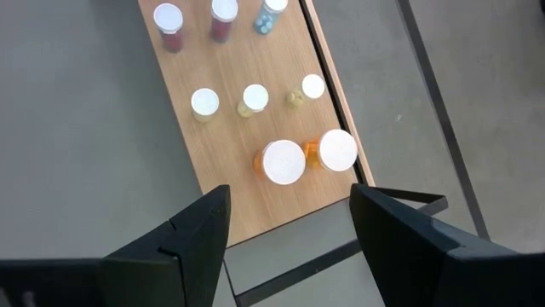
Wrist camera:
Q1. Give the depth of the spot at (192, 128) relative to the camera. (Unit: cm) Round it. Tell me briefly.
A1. The spot at (192, 128) is at a depth of 32 cm.

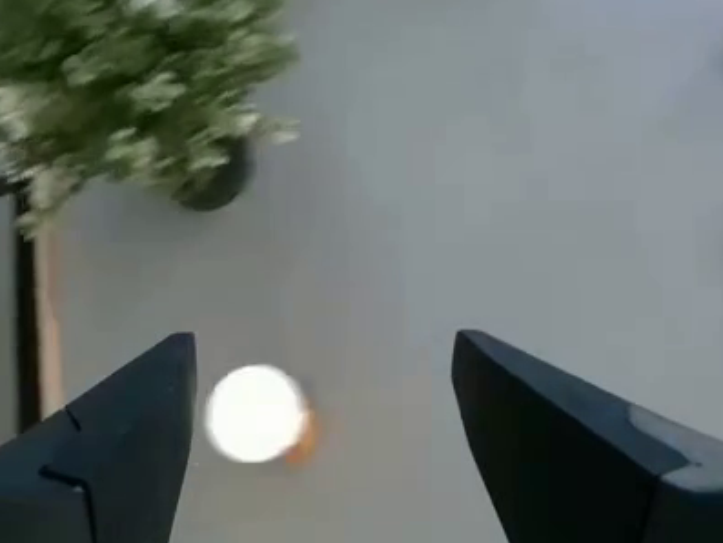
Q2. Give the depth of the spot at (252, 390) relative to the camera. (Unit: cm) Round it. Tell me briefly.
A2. The spot at (252, 390) is at a depth of 28 cm.

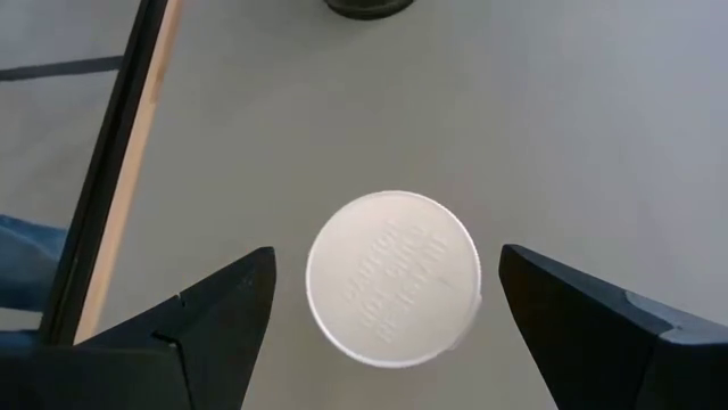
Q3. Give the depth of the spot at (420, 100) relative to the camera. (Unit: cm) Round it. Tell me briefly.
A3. The spot at (420, 100) is at a depth of 19 cm.

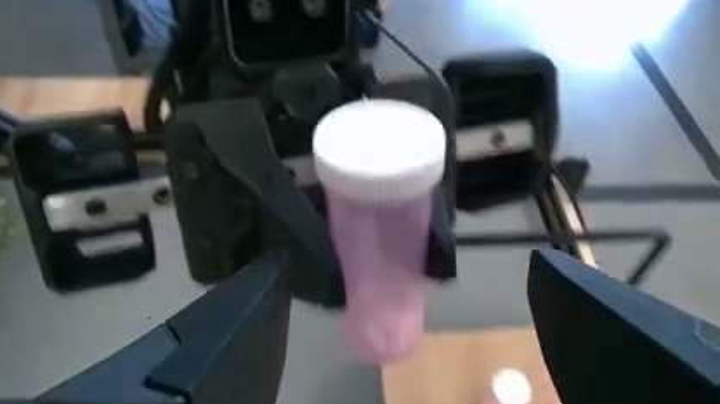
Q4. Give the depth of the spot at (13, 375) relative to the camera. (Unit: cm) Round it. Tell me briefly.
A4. The spot at (13, 375) is at a depth of 49 cm.

